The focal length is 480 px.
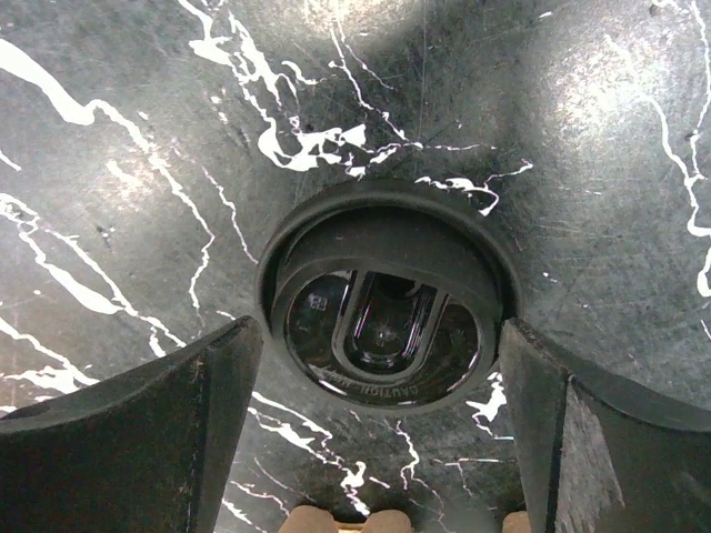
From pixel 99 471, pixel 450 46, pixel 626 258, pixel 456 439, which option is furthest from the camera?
pixel 456 439

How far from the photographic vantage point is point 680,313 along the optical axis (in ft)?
0.49

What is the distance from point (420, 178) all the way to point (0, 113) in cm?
12.4

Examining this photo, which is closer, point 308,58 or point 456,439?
point 308,58

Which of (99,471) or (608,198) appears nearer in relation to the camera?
(99,471)

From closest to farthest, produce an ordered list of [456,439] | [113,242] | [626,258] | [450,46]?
[450,46]
[626,258]
[113,242]
[456,439]

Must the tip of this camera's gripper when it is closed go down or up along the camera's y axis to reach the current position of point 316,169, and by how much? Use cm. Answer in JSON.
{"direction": "up", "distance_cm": 4.8}

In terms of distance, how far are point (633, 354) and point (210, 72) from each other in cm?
16.4

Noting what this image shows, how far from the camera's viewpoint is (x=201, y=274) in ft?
0.56

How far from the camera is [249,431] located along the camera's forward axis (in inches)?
8.56

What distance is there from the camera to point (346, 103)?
132mm

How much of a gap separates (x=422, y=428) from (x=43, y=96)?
17.4 cm

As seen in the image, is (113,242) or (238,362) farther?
(113,242)

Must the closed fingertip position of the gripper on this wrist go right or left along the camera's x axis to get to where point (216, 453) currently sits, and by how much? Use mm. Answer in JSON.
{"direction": "left", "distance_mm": 40}

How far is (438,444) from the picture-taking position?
8.06 inches

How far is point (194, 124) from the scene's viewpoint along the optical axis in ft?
0.47

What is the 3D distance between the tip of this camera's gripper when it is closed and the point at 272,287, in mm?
42

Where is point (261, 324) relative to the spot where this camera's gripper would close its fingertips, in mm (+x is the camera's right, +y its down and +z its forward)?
(-41, 2, 31)

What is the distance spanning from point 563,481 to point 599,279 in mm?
79

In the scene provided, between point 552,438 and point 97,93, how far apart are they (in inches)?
5.84

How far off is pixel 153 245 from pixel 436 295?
3.83 inches

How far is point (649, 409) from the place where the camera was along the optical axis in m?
0.07

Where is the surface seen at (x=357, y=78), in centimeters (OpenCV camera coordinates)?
(0.1, -5.0, 12.8)

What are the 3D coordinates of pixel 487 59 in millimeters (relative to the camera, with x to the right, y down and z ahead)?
(33, -52, 119)

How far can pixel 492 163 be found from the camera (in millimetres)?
134

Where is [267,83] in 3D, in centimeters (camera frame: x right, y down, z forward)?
(-2.3, -4.9, 13.2)

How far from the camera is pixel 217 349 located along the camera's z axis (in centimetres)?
12.0
